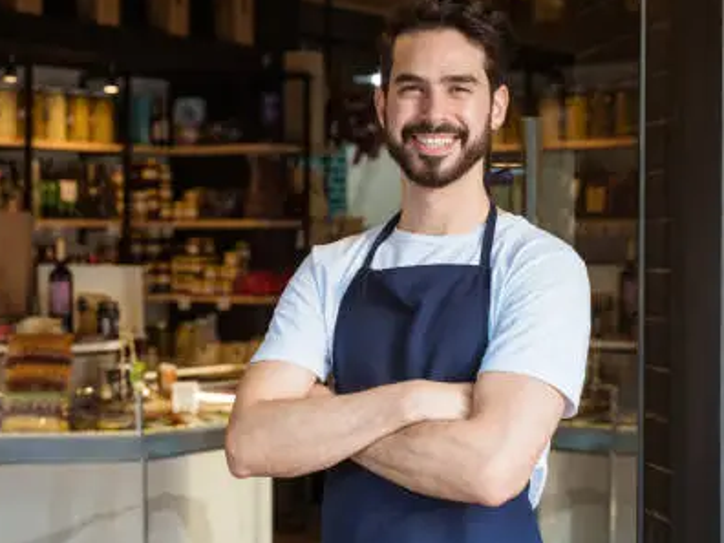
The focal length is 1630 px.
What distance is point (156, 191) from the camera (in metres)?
9.44

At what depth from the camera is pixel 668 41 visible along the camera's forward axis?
3.26 meters

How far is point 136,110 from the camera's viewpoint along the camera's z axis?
946 cm

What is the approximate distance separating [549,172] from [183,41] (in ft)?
19.2

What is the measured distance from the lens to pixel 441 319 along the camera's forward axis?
2351 mm

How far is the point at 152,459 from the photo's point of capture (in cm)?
517

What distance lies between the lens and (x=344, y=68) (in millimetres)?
11953

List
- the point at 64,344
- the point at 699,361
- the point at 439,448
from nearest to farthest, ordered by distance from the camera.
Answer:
1. the point at 439,448
2. the point at 699,361
3. the point at 64,344

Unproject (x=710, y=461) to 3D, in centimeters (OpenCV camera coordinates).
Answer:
(66, 36, 314)

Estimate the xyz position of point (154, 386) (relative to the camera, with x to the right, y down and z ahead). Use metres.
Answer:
(-0.74, 0.41, 5.80)

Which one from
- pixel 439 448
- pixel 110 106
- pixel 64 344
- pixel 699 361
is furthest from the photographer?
pixel 110 106

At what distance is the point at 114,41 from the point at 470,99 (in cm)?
673

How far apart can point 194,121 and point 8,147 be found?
137 centimetres

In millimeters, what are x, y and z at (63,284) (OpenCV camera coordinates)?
(-1110, 47, 6004)

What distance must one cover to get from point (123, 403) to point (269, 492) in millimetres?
711

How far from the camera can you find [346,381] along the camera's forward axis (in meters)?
2.43

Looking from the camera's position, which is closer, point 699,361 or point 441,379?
point 441,379

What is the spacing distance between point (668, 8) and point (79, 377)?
2.85m

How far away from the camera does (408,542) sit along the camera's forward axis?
7.60 feet

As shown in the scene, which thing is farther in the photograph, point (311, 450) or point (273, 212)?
point (273, 212)

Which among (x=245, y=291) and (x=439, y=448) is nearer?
(x=439, y=448)

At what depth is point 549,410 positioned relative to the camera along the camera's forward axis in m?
2.27

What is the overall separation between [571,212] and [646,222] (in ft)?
1.03
